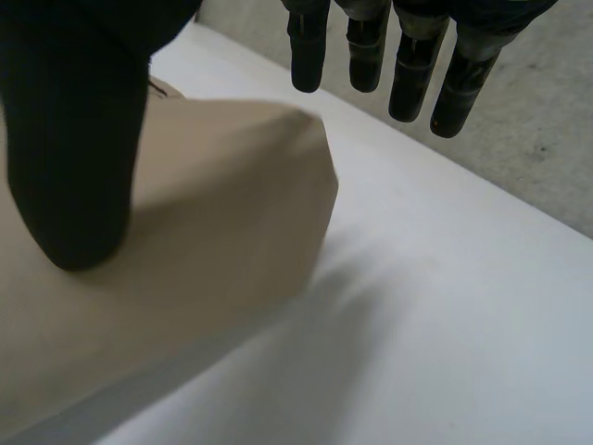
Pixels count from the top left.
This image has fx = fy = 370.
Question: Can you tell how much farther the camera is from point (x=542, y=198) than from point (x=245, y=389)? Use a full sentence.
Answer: Point (x=542, y=198) is more remote from the camera than point (x=245, y=389) by 13.3 inches.

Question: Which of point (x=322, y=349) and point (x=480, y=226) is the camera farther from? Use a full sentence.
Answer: Depth comparison of point (x=322, y=349) and point (x=480, y=226): the farther is point (x=480, y=226).

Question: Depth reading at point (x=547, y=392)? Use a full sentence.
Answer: Seen from the camera, point (x=547, y=392) lies at a depth of 10.5 inches.

